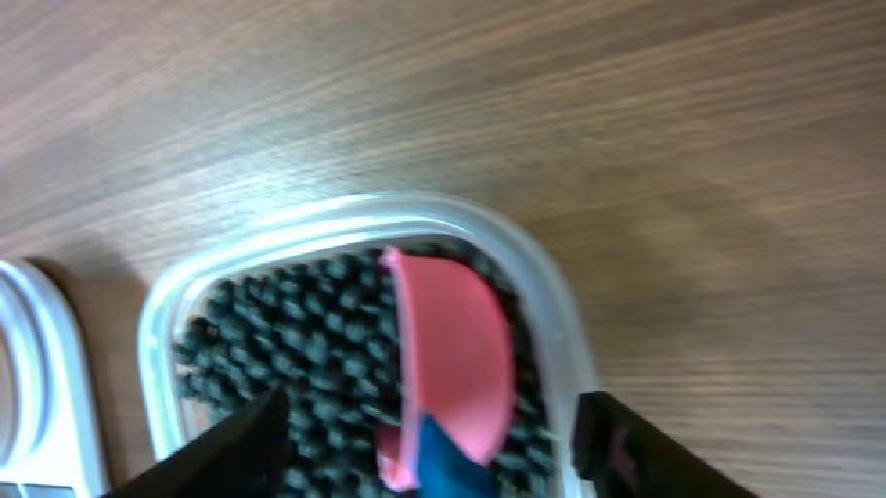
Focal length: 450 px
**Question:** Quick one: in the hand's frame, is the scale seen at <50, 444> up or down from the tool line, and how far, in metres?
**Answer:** Down: 0.169 m.

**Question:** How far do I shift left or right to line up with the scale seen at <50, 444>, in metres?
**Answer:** Left: 0.257 m.

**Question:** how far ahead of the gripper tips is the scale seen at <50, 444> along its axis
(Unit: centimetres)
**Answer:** About 14.0 cm.

